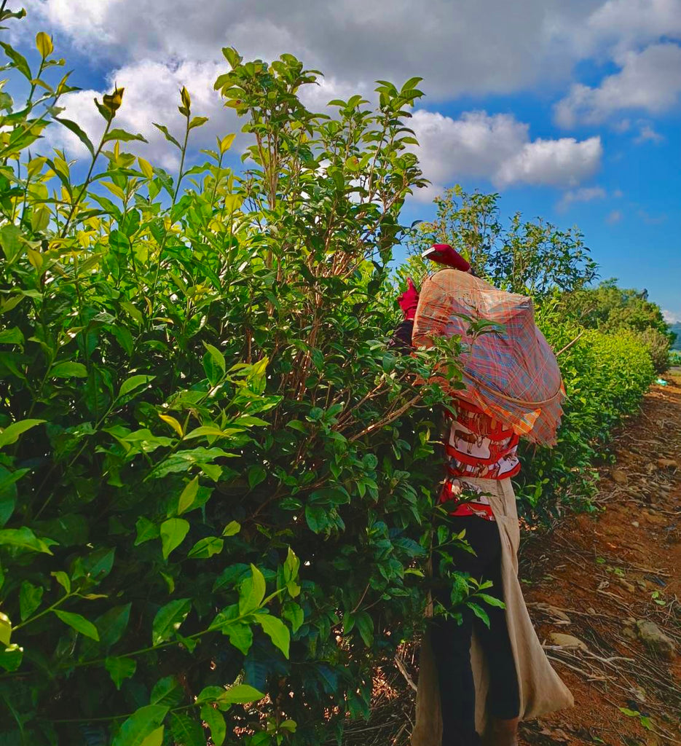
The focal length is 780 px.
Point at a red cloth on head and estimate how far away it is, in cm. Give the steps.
Location: (446, 256)
Edges: (429, 248), (470, 267)
Span in the image = √((470 − 429)² + (267 − 248)²) = 45 px
Physical span ≈ 12.9 cm
Distance = focal length × physical span / span in the image = 780 × 12.9 / 45 = 223.6 cm
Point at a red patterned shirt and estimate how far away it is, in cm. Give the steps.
Location: (470, 449)
Edges: (410, 319), (494, 519)
Span in the image = √((494 − 410)² + (519 − 319)²) = 217 px
Physical span ≈ 60.9 cm
Distance = focal length × physical span / span in the image = 780 × 60.9 / 217 = 218.9 cm
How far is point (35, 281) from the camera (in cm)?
133.6
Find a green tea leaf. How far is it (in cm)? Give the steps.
Location: (275, 631)
Edges: (260, 614), (288, 656)
Span in the image = √((288 − 260)² + (656 − 614)²) = 50 px
Physical span ≈ 8.3 cm
Distance = focal length × physical span / span in the image = 780 × 8.3 / 50 = 129.5 cm
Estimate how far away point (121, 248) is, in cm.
154.9
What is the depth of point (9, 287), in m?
1.339
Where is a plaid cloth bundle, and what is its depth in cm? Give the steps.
Location: (495, 354)
Edges: (435, 274), (555, 441)
Span in the image = √((555 − 435)² + (441 − 274)²) = 206 px
Physical span ≈ 55.2 cm
Distance = focal length × physical span / span in the image = 780 × 55.2 / 206 = 209.0 cm
